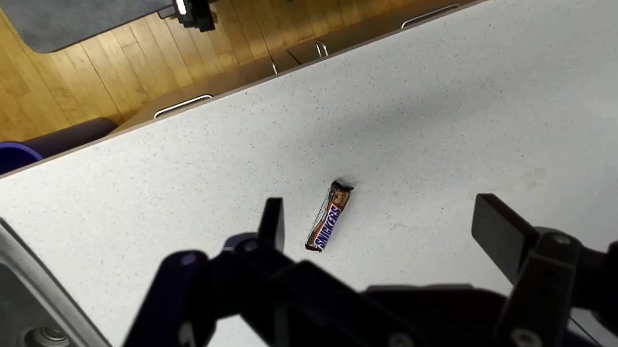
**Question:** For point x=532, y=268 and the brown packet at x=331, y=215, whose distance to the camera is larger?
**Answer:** The brown packet at x=331, y=215

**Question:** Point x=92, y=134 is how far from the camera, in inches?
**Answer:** 47.3 inches

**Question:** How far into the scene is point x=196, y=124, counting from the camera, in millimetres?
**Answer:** 478 millimetres

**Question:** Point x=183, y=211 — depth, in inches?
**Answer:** 20.7 inches

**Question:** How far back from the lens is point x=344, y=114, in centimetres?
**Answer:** 50.1 centimetres

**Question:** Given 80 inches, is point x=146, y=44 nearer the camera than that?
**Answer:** Yes

